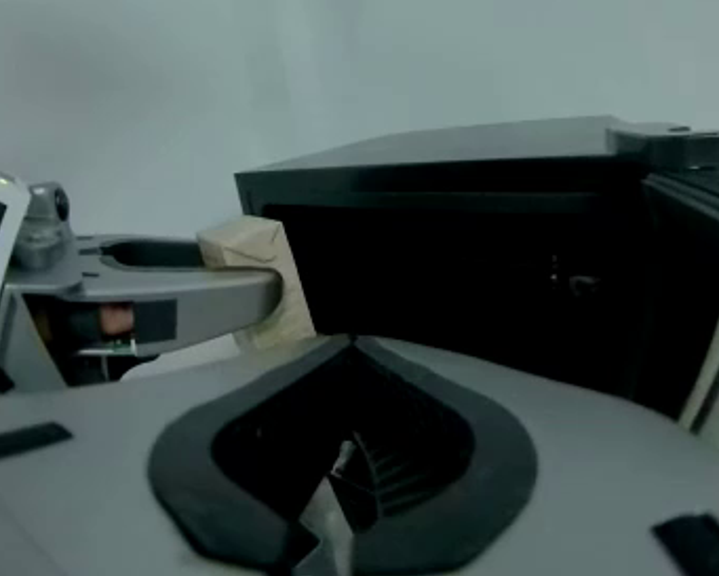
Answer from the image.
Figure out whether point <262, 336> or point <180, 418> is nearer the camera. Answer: Point <180, 418> is in front.
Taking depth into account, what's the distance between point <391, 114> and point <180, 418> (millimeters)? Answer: My estimate is 576 mm.
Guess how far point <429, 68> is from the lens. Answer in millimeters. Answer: The depth is 438 mm.
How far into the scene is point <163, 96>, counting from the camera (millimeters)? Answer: I'd estimate 490 mm.
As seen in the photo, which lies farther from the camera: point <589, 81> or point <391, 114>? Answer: I'd go with point <391, 114>.
